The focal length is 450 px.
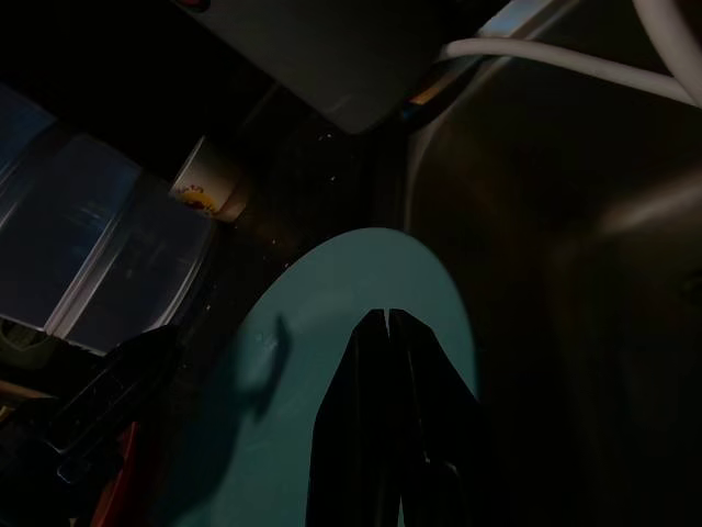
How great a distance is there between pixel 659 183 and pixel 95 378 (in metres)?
0.418

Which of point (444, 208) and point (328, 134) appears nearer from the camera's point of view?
point (444, 208)

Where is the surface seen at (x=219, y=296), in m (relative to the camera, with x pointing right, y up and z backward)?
(-0.130, -0.043, -0.449)

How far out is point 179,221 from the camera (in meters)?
0.560

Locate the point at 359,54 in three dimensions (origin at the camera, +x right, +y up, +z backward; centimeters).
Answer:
(0.8, 13.8, -30.3)

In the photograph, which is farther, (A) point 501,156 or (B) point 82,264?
(B) point 82,264

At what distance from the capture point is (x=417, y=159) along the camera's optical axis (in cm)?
33.7

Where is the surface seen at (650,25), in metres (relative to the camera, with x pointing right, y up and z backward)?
(0.113, 0.085, -0.162)

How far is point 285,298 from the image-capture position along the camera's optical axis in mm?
247

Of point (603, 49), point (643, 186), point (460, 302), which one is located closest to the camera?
point (460, 302)

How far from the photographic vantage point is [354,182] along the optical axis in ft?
1.051

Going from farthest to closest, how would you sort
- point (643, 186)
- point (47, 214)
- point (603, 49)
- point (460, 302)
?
1. point (47, 214)
2. point (643, 186)
3. point (603, 49)
4. point (460, 302)

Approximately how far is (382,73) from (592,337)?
0.264 m

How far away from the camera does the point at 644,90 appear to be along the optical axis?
28.4cm

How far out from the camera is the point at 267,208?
0.473 meters

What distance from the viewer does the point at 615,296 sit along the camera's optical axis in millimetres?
360

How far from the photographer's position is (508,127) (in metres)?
0.334

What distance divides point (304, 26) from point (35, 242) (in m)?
0.395

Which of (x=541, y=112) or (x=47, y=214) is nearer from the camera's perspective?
(x=541, y=112)

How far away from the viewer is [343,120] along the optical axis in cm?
35.1

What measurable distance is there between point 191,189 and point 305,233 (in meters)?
0.242

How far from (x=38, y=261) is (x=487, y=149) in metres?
0.485

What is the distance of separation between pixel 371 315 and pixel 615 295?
13.48 inches
